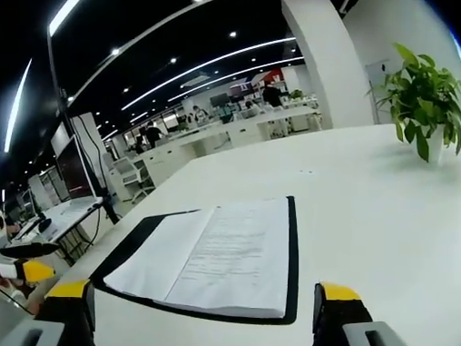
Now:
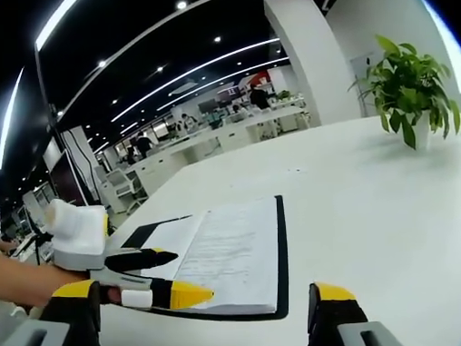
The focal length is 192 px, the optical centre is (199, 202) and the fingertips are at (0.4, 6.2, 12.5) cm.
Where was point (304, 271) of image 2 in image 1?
[314, 273]
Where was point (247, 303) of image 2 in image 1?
[255, 306]
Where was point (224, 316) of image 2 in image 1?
[231, 317]
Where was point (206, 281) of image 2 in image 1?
[213, 280]
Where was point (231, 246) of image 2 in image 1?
[241, 245]
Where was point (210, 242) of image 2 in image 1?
[218, 239]
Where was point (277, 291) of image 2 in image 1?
[286, 296]
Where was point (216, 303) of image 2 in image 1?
[223, 304]
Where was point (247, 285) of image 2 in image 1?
[257, 287]
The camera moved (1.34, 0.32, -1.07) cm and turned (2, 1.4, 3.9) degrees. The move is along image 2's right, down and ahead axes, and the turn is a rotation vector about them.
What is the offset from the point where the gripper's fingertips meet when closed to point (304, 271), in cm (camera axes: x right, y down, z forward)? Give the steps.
Same point in image 1: (314, 273)
Lens distortion: too large to triangulate
Depth: about 23.6 cm
Right of the camera: about 15.2 cm
Down from the camera: about 10.0 cm
From the fingertips = (right, down, depth) - fingertips = (15.2, 10.0, 23.6) - (0.4, 6.2, 12.5) = (14.8, 3.8, 11.1) cm
Is that point where the fingertips would close? no
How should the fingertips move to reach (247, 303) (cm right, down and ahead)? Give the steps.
Same point in image 1: (255, 306)
Lens distortion: too large to triangulate
Depth: about 22.1 cm
Right of the camera: about 6.2 cm
Down from the camera: about 13.2 cm
From the fingertips = (right, down, depth) - fingertips = (6.2, 13.2, 22.1) - (0.4, 6.2, 12.5) = (5.8, 7.0, 9.6) cm
Is that point where the fingertips would close? no
